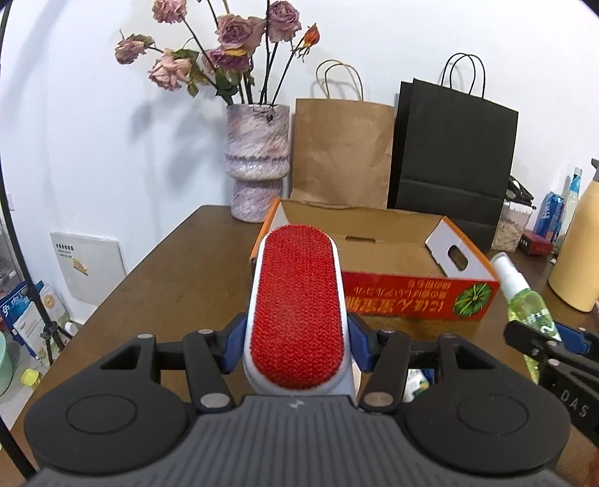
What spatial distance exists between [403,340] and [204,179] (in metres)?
0.652

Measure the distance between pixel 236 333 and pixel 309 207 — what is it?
0.402 metres

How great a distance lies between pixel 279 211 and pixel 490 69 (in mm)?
601

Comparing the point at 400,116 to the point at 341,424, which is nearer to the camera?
the point at 341,424

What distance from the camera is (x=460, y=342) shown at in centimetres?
8.8

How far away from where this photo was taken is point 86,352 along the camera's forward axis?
0.768 feet

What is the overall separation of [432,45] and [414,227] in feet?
1.368

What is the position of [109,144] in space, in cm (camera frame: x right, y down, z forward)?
(-53.8, -30.2, 62.0)

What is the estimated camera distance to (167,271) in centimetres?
39.2

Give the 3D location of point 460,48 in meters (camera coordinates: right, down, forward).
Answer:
(0.366, -0.454, 0.424)

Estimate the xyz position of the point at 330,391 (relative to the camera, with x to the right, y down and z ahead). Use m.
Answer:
(0.014, 0.063, 0.113)

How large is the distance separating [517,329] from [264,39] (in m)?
0.640

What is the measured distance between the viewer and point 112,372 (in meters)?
0.060

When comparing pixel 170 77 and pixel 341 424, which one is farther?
pixel 170 77

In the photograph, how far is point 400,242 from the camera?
520 mm

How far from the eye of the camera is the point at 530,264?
1.597ft

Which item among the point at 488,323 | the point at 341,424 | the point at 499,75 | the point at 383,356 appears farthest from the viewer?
the point at 499,75

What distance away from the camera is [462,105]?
1.355 ft

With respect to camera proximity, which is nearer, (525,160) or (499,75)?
(499,75)

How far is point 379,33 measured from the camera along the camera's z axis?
444mm

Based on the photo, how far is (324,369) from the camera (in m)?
0.116

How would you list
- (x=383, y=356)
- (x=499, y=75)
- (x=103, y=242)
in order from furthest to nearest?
1. (x=103, y=242)
2. (x=499, y=75)
3. (x=383, y=356)

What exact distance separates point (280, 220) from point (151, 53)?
22.10 inches
